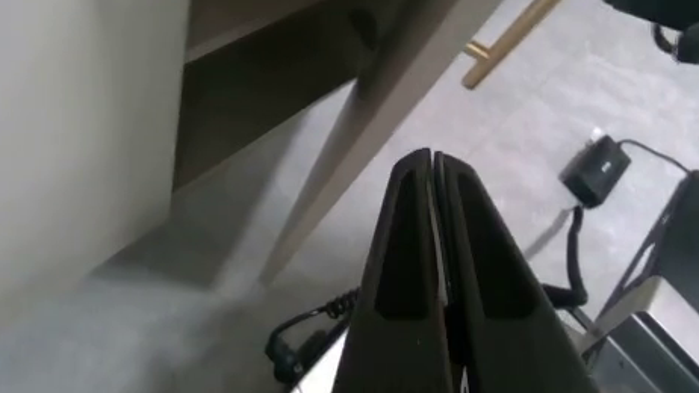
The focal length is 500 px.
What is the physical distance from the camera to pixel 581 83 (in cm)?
126.9

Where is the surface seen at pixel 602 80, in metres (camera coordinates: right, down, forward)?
(0.710, -0.325, 1.314)

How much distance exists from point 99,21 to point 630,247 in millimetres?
1211

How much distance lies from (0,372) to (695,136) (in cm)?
173.5

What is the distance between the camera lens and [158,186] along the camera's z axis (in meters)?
0.580

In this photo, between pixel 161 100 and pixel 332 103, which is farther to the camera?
pixel 332 103

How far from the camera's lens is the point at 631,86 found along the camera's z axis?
4.485 ft

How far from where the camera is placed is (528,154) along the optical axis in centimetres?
109.3

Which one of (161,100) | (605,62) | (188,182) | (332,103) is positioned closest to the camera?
(161,100)

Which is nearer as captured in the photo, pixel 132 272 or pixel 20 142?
pixel 20 142

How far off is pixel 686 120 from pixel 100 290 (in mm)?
1615

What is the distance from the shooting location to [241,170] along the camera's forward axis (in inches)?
31.90

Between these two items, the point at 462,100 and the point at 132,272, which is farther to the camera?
the point at 462,100

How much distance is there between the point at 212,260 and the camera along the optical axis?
749mm

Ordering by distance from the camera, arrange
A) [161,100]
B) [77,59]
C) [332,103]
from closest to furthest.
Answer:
[77,59] → [161,100] → [332,103]

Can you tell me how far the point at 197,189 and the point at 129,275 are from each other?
0.157 meters

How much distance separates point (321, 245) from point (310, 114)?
239 mm

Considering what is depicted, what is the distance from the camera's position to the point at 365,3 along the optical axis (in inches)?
28.59

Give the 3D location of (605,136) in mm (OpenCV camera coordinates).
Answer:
(640, -149, 1171)

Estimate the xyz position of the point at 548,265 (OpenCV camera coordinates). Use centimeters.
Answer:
(42.1, 14.6, 100.5)

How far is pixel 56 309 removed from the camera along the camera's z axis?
654 millimetres

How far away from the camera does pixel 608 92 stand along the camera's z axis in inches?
51.54

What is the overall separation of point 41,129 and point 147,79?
78 mm
